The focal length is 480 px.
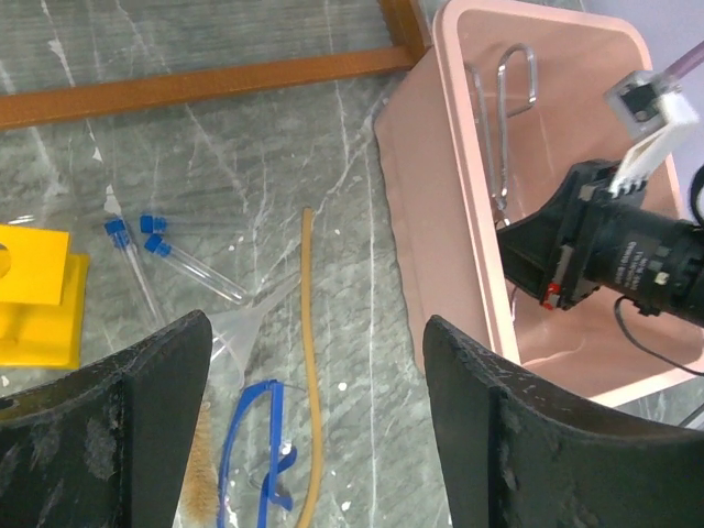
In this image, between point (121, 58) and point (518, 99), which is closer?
point (121, 58)

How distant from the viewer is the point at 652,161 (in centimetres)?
30.9

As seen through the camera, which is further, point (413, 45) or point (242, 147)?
point (413, 45)

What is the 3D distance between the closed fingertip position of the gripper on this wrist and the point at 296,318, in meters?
0.241

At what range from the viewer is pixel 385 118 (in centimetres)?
41.5

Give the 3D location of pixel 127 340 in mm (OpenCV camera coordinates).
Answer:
(-160, 54, 330)

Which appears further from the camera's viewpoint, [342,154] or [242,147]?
[342,154]

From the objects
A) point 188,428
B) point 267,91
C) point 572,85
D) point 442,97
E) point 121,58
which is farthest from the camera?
point 572,85

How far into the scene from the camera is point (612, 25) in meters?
0.388

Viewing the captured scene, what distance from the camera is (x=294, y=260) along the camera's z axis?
393 millimetres

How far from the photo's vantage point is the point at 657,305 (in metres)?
0.299

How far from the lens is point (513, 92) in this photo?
1.520ft

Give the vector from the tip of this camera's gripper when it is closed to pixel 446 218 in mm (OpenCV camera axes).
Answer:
(76, -50, 184)

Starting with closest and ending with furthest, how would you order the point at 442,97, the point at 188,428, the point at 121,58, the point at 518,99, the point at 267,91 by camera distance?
the point at 188,428
the point at 442,97
the point at 121,58
the point at 267,91
the point at 518,99

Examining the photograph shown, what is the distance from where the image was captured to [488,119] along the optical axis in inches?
19.76

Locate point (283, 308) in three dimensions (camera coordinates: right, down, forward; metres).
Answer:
(-0.056, 0.036, 0.383)

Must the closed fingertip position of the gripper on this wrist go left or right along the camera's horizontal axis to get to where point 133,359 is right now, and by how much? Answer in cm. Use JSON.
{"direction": "left", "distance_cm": 3.6}

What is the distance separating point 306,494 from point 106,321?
200 millimetres

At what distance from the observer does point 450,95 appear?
30.4 cm

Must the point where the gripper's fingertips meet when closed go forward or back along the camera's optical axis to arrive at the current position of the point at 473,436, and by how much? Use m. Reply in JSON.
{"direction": "back", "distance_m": 0.053}

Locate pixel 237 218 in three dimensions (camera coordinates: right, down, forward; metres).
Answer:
(-0.092, -0.036, 0.376)

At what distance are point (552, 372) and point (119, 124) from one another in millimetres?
400

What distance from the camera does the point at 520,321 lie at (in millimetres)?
480

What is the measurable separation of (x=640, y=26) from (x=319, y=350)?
58.7cm

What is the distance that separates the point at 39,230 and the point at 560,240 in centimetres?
31.8

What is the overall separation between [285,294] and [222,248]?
6.2 cm

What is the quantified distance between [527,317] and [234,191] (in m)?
0.310
